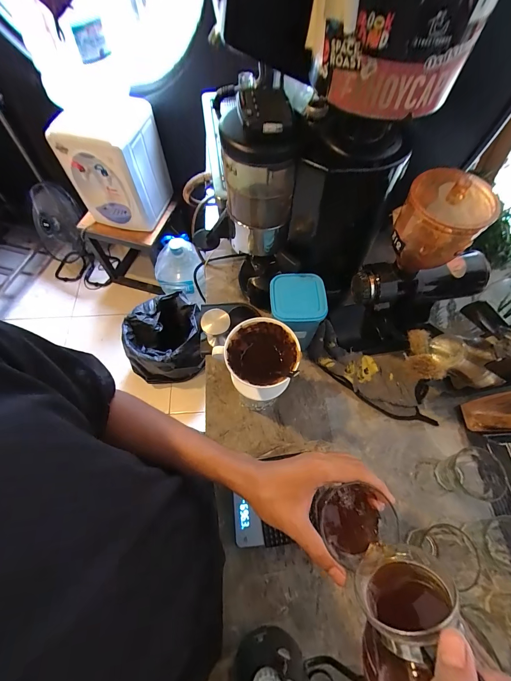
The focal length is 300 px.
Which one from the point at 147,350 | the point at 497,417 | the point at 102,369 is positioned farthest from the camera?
the point at 147,350

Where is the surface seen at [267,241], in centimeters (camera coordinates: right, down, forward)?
(2.3, -18.3, 56.0)

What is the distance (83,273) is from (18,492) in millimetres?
1973

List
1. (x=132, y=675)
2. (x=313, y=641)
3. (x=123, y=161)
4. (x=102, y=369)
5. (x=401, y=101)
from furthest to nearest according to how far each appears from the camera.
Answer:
(x=123, y=161) > (x=313, y=641) > (x=102, y=369) > (x=401, y=101) > (x=132, y=675)

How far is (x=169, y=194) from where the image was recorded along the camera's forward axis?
1.419 meters

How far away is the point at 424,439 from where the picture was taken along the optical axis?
0.578 meters

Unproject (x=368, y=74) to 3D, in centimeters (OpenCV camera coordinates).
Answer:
(11.4, -26.8, 30.4)

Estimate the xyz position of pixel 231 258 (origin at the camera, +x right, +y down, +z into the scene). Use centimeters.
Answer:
(-6.1, -20.5, 75.7)

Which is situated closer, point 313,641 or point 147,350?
point 313,641

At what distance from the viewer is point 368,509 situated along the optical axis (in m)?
0.336

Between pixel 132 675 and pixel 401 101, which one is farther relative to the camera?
pixel 401 101

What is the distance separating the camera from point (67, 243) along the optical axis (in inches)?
66.28

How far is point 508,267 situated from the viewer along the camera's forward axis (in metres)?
0.779

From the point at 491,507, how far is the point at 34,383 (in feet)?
2.252

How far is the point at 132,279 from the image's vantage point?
1813mm

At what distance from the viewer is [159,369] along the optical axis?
4.422 ft

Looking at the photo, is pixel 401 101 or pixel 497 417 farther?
pixel 497 417

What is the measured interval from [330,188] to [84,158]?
106.4cm

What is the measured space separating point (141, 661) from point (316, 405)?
46.0 cm

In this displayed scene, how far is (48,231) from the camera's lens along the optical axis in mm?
1512

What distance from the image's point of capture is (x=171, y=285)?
1.423 m

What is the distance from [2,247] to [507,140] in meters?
2.349

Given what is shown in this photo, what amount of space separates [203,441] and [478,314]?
471 mm
